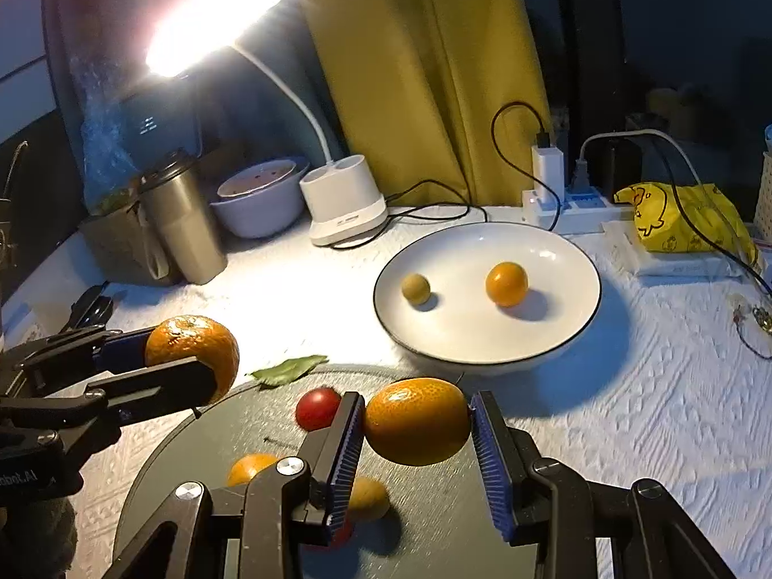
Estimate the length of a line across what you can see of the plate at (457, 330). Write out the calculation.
True size ≈ 17.2 cm
Edges: (373, 298), (600, 298)
Apparent size = 600 − 373 = 227 px
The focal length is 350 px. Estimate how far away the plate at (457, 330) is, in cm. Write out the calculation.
Distance from the camera = focal length × true size ÷ apparent size = 350 × 17.2 ÷ 227 = 26.5 cm
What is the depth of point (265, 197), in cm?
39.9
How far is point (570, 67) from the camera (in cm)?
32.4
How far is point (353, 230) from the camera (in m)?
0.41
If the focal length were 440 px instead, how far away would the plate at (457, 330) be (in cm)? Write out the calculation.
Distance from the camera = focal length × true size ÷ apparent size = 440 × 17.2 ÷ 227 = 33.3 cm
